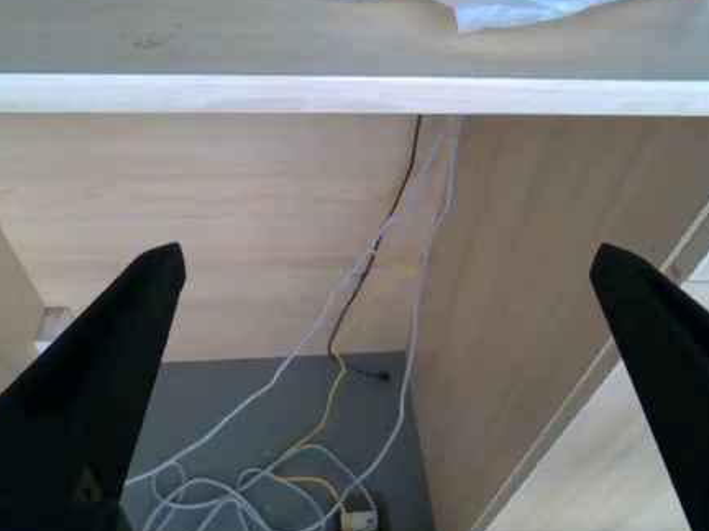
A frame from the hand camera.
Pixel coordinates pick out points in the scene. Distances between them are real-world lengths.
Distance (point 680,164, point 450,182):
479mm
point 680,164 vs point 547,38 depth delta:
99mm
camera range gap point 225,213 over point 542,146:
347mm
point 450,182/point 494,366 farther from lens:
point 450,182
